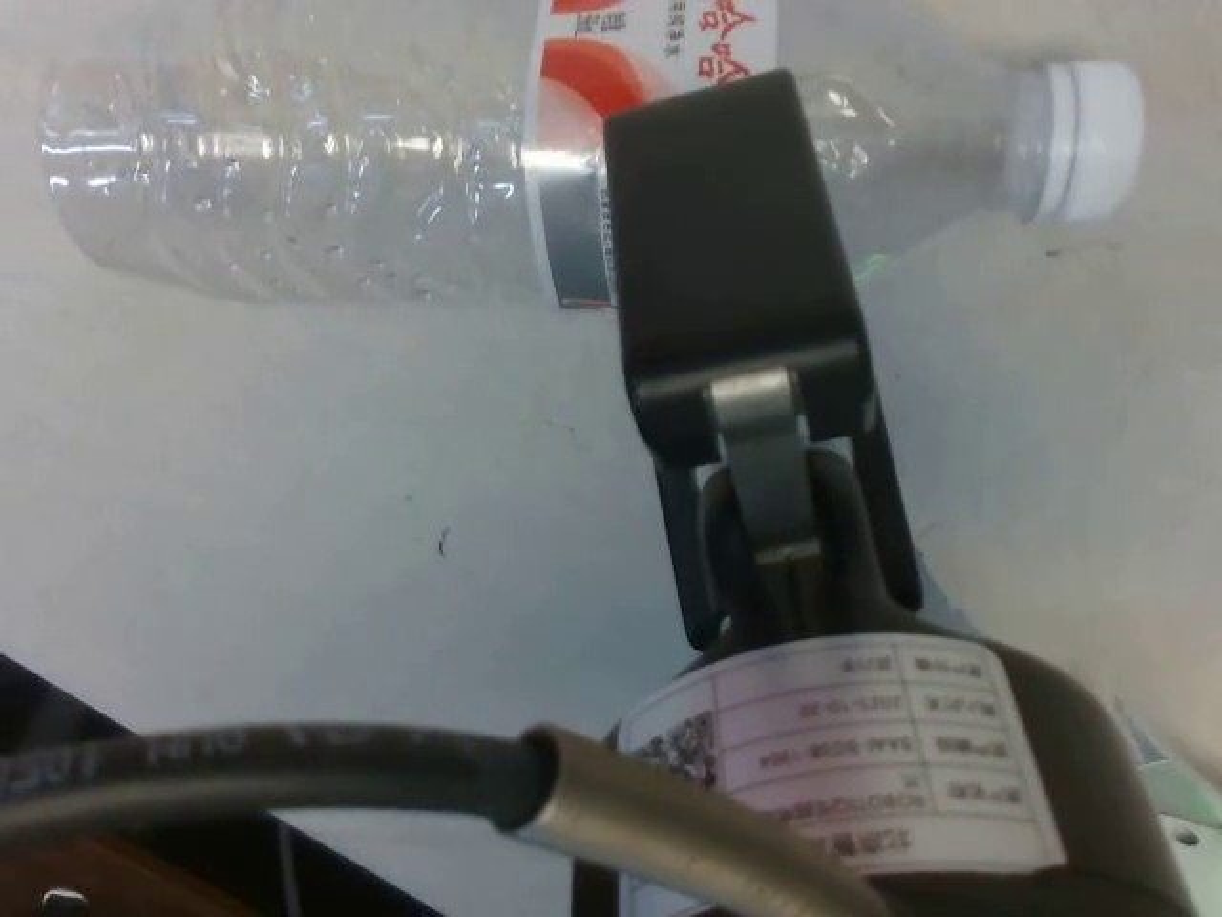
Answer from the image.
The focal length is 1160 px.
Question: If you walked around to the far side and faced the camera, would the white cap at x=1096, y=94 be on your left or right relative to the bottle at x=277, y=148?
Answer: left

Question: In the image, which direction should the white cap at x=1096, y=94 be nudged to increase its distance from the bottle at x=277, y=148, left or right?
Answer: right

